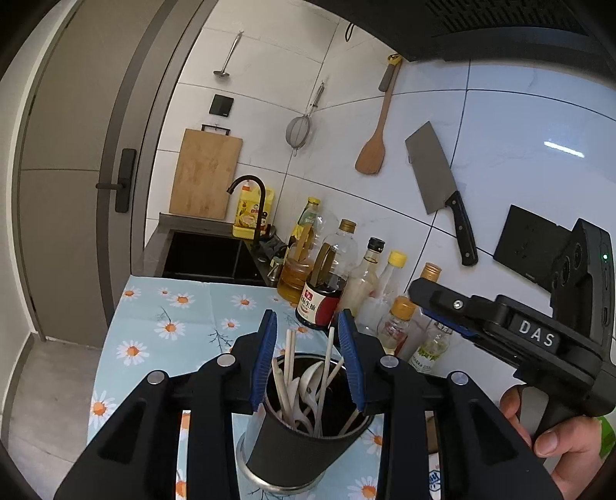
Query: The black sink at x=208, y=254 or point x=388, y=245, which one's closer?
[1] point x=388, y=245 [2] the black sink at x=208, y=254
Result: 1
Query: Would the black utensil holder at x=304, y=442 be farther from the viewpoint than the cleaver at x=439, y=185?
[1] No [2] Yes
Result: 1
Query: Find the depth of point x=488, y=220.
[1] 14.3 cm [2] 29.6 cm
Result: 2
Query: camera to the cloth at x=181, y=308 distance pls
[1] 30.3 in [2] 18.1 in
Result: 2
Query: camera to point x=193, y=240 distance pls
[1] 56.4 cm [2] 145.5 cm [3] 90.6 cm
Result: 3
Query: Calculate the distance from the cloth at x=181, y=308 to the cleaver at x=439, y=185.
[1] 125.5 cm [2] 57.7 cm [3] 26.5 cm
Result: 2
